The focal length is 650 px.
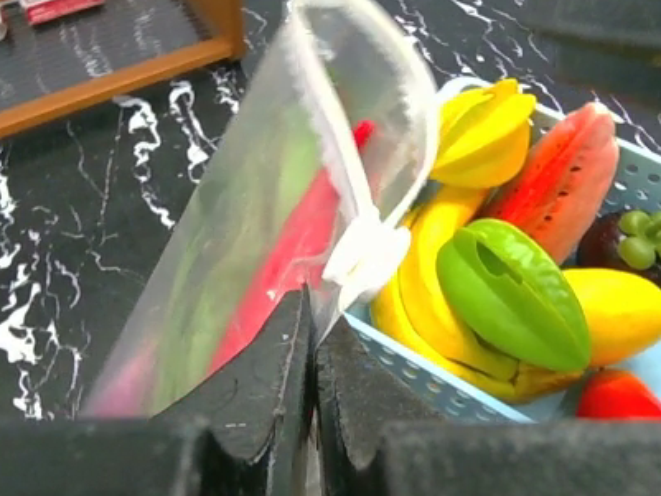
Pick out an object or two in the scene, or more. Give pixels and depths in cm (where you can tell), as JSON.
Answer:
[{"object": "watermelon slice", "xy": [562, 177], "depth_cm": 39.5}, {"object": "zip-top bag", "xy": [282, 177]}, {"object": "green cap", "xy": [637, 243], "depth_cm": 40.3}, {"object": "yellow mango", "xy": [620, 308], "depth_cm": 36.9}]

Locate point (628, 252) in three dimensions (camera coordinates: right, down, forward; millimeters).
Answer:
(186, 3, 404)

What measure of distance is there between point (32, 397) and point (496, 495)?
42.0cm

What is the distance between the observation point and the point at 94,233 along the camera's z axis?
46.1 cm

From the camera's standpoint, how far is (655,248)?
403 mm

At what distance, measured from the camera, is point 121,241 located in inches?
18.06

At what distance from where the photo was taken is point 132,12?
1.938 ft

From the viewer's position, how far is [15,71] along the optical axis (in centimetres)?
54.3

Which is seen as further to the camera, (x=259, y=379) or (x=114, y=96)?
(x=114, y=96)

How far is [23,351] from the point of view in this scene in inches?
16.18

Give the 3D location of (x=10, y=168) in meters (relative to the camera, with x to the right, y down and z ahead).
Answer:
(-0.246, -0.061, 0.488)

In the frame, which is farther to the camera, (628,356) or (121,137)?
(121,137)

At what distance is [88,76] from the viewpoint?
0.544m

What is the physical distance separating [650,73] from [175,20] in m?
0.466

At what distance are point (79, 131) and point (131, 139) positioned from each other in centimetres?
4.3

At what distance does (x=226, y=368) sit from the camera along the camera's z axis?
0.330 feet

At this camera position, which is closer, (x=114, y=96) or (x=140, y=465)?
(x=140, y=465)

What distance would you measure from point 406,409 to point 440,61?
531 mm
